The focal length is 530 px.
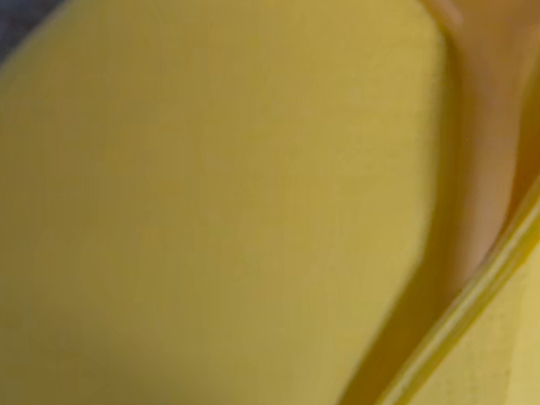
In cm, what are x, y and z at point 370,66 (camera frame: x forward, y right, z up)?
(6.8, 1.3, 1.5)

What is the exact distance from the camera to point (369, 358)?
0.077 metres

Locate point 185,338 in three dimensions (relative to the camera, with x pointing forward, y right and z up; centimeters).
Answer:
(7.0, -1.1, -1.7)

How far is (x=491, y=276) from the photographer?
0.076 metres

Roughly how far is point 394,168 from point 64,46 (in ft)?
0.132

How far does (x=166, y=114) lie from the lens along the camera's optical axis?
0.064m

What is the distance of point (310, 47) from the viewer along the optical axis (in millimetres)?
66

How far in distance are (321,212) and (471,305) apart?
28mm

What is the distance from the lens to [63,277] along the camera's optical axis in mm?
65

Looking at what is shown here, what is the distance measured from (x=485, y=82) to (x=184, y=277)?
45 mm

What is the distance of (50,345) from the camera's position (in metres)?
0.066

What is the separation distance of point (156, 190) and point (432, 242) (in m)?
0.038

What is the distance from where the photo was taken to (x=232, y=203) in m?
0.068

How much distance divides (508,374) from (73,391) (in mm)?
66

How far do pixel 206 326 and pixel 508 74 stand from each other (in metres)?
0.050

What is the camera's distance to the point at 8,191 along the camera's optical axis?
0.204 ft

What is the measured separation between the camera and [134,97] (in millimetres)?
63

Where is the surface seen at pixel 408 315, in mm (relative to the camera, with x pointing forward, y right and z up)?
(76, 21, -16)
